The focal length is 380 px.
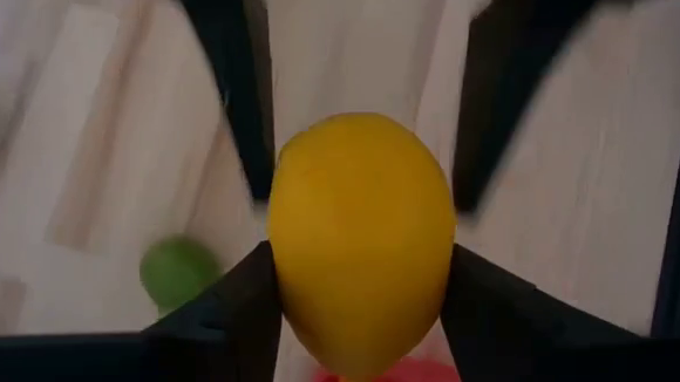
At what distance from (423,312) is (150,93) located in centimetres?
26.1

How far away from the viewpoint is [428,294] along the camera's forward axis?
0.099 meters

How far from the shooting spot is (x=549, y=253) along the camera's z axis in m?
0.280

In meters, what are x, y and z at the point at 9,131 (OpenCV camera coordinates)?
(-0.239, -0.043, 0.266)

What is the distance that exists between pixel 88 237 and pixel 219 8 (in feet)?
0.757

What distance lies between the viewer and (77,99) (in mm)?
272

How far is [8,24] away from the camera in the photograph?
27.6 cm

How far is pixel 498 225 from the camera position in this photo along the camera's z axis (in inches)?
11.04

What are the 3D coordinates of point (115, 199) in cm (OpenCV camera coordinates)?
(-16.0, 0.6, 26.5)

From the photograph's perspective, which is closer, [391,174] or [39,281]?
[391,174]

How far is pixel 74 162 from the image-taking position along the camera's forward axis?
0.267 meters

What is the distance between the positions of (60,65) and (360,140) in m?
0.284

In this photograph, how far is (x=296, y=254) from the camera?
0.323ft

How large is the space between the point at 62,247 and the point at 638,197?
1.386 feet

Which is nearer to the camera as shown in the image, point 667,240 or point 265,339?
point 265,339

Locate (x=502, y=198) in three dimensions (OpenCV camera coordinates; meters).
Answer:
(0.120, 0.006, 0.283)

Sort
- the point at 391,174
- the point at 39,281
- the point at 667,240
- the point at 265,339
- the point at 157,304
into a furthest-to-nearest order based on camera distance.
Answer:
the point at 667,240 > the point at 39,281 > the point at 157,304 > the point at 391,174 > the point at 265,339

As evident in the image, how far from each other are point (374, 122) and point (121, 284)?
0.236 metres

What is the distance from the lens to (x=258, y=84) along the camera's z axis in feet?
0.377

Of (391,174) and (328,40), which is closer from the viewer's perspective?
(391,174)

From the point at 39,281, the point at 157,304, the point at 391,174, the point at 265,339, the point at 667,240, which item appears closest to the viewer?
the point at 265,339

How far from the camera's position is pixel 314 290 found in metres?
0.096

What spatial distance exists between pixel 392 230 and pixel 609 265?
26.7 centimetres
